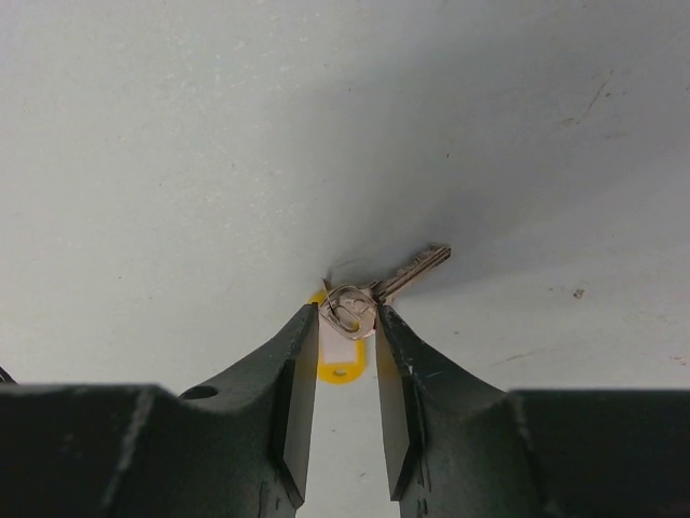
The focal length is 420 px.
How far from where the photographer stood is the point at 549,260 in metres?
0.15

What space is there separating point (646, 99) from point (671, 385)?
0.432 feet

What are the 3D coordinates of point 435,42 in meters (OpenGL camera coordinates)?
(0.023, 0.059, -0.113)

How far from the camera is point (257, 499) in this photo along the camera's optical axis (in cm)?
6.3

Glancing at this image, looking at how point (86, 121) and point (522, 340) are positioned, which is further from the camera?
point (522, 340)

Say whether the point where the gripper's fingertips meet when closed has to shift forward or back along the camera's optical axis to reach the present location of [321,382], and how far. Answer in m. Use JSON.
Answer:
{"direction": "forward", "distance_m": 0.038}

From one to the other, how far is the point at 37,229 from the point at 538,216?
0.18 m

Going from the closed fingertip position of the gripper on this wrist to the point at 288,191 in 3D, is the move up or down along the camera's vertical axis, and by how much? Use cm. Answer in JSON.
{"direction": "up", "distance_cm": 4.0}

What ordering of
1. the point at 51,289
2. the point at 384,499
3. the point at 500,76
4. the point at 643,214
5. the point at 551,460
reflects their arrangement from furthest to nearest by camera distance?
the point at 384,499 → the point at 51,289 → the point at 643,214 → the point at 500,76 → the point at 551,460

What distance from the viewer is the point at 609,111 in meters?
0.12

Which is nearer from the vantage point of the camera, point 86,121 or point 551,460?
point 551,460

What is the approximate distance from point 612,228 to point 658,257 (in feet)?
0.07

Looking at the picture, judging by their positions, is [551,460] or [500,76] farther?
[500,76]

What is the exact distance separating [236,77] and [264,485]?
0.10 metres

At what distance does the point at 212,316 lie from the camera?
17.0 cm

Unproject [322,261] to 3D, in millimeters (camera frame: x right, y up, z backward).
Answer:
(-10, 0, -153)

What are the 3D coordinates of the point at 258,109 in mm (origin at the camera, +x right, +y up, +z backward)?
(-27, 45, -124)

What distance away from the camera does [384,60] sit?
0.12m

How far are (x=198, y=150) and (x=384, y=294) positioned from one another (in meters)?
0.08

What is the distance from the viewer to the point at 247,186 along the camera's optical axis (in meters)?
0.14

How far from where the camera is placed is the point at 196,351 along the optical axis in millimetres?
181

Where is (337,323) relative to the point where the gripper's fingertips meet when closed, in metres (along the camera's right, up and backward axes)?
(-0.003, -0.007, -0.012)

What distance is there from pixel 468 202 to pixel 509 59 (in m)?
0.04

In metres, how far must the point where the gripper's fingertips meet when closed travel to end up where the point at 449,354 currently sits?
0.06

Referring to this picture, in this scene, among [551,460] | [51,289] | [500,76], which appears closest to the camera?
[551,460]

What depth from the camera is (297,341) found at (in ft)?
0.34

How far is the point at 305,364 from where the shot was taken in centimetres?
9.6
